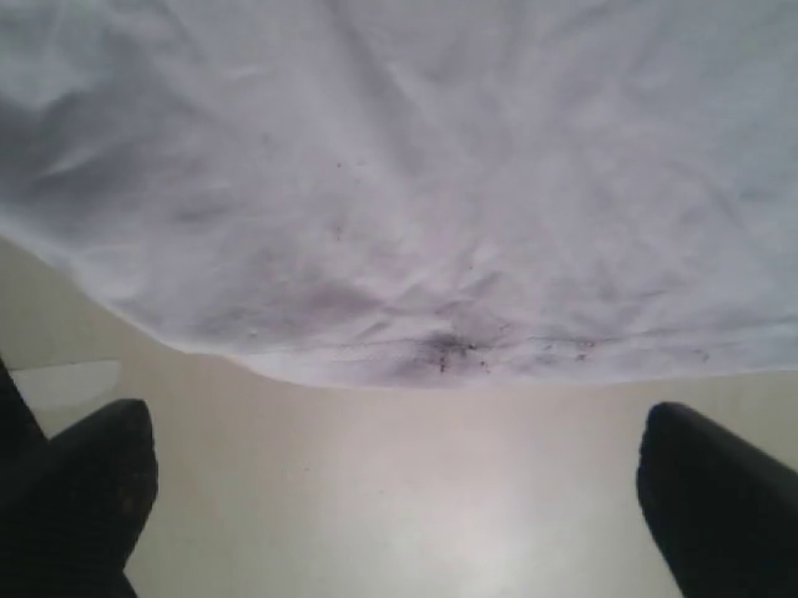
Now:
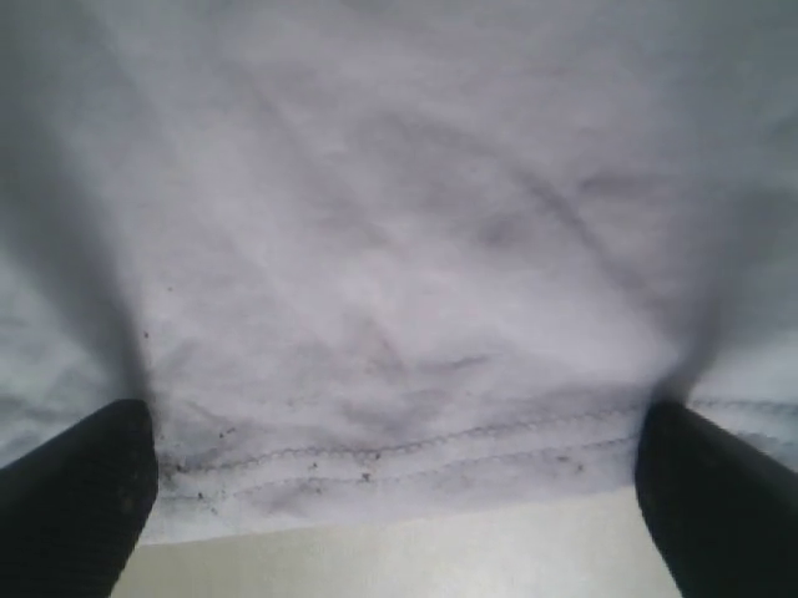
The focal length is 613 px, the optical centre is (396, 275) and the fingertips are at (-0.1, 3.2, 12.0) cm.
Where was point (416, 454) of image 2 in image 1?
[614, 345]
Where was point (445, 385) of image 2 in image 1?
[638, 306]
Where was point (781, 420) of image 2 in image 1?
out of view
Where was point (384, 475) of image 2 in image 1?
[592, 356]
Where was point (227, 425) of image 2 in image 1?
[505, 322]
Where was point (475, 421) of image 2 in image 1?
[652, 327]
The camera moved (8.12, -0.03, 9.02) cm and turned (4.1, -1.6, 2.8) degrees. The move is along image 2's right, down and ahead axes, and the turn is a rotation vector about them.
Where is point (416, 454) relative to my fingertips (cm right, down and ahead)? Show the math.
Match in image 1: (614, 345)
Lens distortion: small
With the camera's turn undone = (614, 345) rotated by (-4.1, 1.6, -2.8) degrees = (640, 379)
Disparity in x = 640 - 416 = 224 px
Pixels from centre = 640 - 396 = 244 px
Depth = (focal length · move right - pixels from centre · move ahead) / disparity = (613 · 8.12 - 244 · 9.02) / 224 = (4977.56 - 2200.88) / 224 = 2776.68 / 224 = 12.4 cm
Right of the camera = (x - centre x) · depth / focal length = (416 - 396) · 12.4 / 613 = 0.4 cm
Down from the camera = (y - centre y) · depth / focal length = (454 - 275) · 12.4 / 613 = 3.6 cm
From the fingertips = (right, down, depth) - fingertips = (0.4, 3.6, 12.4) - (-0.1, 3.2, 12.0) = (0.5, 0.4, 0.4) cm
Between the fingers? yes
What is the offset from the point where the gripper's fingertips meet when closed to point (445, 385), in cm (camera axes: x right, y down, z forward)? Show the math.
Match in image 1: (638, 306)
Lens distortion: small
With the camera's turn undone = (638, 306) rotated by (-4.1, 1.6, -2.8) degrees = (662, 338)
Disparity in x = 662 - 445 = 217 px
Pixels from centre = 662 - 396 = 266 px
Depth = (focal length · move right - pixels from centre · move ahead) / disparity = (613 · 8.12 - 266 · 9.02) / 217 = (4977.56 - 2399.32) / 217 = 2578.24 / 217 = 11.9 cm
Right of the camera = (x - centre x) · depth / focal length = (445 - 396) · 11.9 / 613 = 1.0 cm
Down from the camera = (y - centre y) · depth / focal length = (385 - 275) · 11.9 / 613 = 2.1 cm
From the fingertips = (right, down, depth) - fingertips = (1.0, 2.1, 11.9) - (-0.1, 3.2, 12.0) = (1.1, -1.1, -0.1) cm
Between the fingers? maybe
